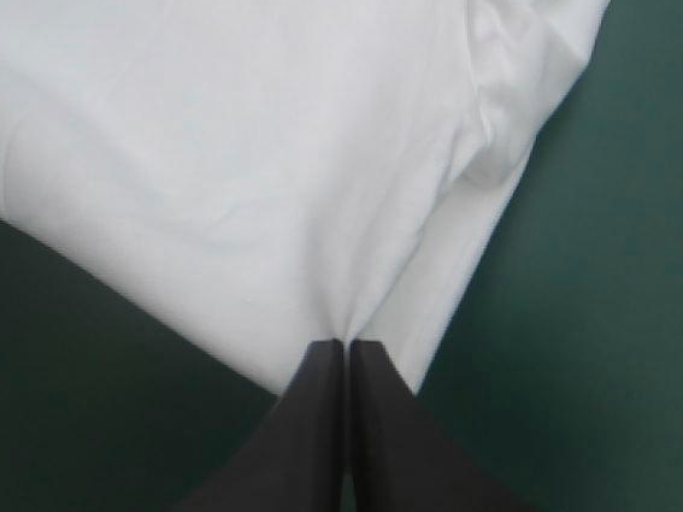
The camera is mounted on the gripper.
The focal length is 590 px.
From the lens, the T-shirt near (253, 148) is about 0.21 metres away.
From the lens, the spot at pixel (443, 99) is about 0.21 metres away.
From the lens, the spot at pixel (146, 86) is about 0.22 metres away.
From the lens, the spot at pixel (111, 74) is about 0.22 metres away.
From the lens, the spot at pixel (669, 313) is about 0.20 metres away.
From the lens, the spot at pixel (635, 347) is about 0.20 metres away.
